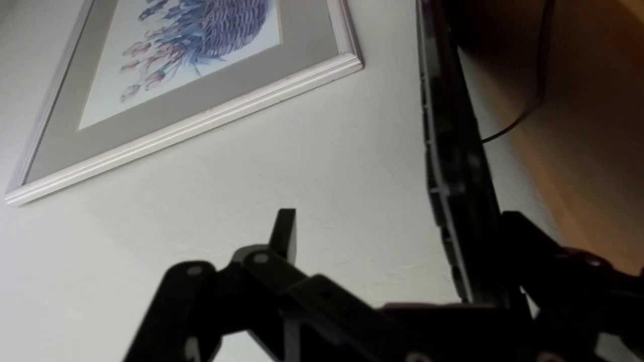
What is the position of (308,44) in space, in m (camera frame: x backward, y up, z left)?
(-0.556, 0.208, 0.025)

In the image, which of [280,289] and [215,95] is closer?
[280,289]

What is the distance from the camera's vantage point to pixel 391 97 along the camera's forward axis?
460 millimetres

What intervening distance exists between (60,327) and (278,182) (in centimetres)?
34.9

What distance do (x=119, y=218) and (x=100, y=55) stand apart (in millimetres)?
466

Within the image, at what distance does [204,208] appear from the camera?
49.0cm

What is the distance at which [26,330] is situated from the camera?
0.51 meters

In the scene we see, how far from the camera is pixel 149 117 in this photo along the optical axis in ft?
2.05

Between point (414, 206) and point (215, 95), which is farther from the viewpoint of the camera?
point (215, 95)

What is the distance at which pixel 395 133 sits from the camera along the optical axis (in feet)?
1.41

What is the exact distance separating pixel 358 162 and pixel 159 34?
1.870 feet

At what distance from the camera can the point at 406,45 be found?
0.49 meters

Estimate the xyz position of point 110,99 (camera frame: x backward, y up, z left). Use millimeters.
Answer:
(-704, 158, 408)

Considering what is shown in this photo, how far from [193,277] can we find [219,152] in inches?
17.65

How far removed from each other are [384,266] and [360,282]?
0.03m

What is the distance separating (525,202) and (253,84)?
401mm

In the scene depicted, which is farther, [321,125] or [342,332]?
[321,125]

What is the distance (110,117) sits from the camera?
0.67 metres

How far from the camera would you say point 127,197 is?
562 millimetres

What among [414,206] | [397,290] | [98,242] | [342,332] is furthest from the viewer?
[98,242]

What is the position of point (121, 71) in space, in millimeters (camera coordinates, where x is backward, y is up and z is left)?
(-741, 222, 408)

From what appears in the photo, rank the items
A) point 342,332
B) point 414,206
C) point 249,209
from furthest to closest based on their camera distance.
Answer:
point 249,209 > point 414,206 > point 342,332

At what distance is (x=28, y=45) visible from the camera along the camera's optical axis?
103.2cm
